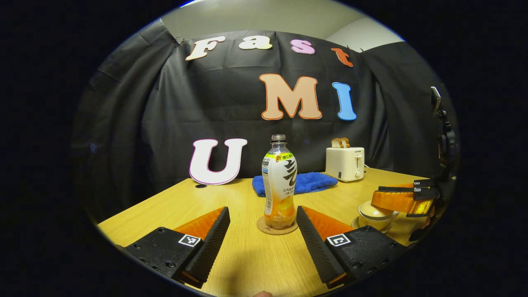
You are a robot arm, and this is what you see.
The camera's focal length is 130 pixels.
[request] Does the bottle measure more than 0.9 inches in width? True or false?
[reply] true
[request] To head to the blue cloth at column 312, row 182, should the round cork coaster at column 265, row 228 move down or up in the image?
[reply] up
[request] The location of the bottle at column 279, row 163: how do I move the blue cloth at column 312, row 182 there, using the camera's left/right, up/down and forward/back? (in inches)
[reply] left by 6.2, up by 4.3, back by 10.2
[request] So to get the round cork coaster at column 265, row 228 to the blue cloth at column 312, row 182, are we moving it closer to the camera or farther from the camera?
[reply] farther
